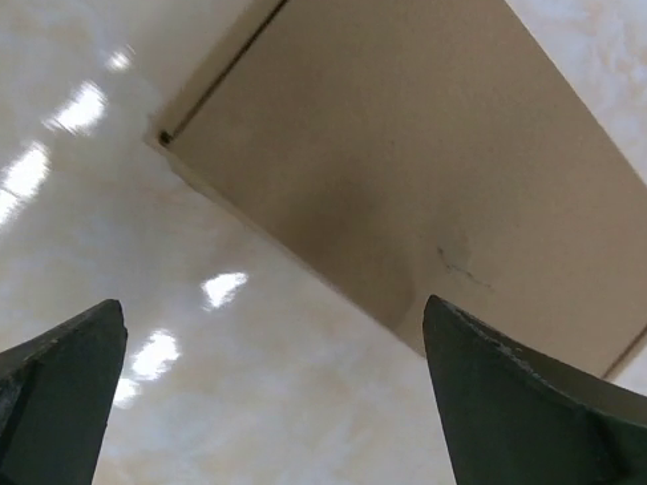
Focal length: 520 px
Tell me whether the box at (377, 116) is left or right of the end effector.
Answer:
right
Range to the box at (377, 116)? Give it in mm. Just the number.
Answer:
141
